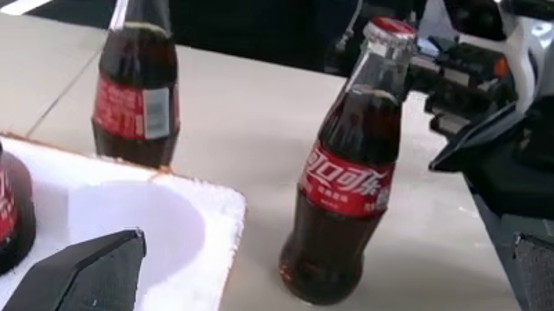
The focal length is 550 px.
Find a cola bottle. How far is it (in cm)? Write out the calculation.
Position in the image: (342, 198)
Endpoints: (304, 301), (404, 23)
Span in pixels = sqrt((404 - 304)**2 + (301 - 23)**2) = 295 px
Real span ~ 18.3 cm
Depth = focal length * real span / span in pixels = 550 * 18.3 / 295 = 34.1 cm
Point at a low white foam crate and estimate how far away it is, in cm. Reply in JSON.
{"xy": [87, 198], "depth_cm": 25.5}
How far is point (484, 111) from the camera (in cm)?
35.3
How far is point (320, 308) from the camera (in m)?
0.364
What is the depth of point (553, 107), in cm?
36.5
